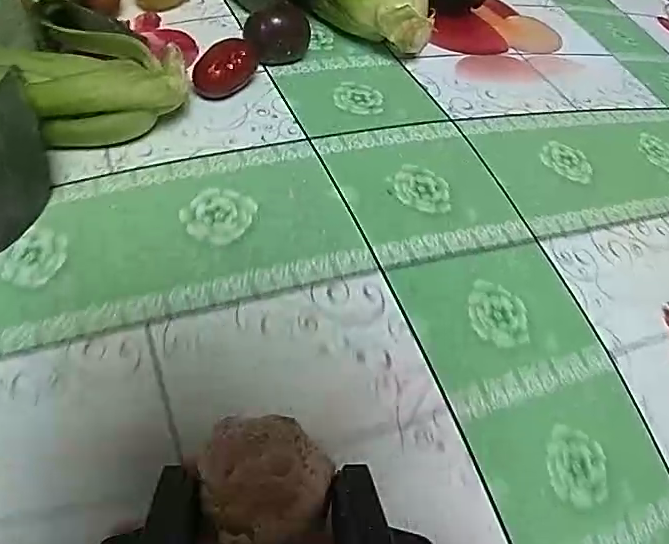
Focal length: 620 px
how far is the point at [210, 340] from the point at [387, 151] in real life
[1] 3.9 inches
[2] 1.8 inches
[1]
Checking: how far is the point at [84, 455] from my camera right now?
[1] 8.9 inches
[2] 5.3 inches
[2]
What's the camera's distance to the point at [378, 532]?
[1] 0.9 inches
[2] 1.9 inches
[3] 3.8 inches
[3]
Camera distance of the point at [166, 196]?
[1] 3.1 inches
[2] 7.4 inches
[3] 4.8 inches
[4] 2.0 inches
[2]
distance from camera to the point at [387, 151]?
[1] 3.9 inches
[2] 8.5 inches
[2]
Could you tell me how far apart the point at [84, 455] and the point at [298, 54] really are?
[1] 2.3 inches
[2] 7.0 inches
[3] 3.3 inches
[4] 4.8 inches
[2]
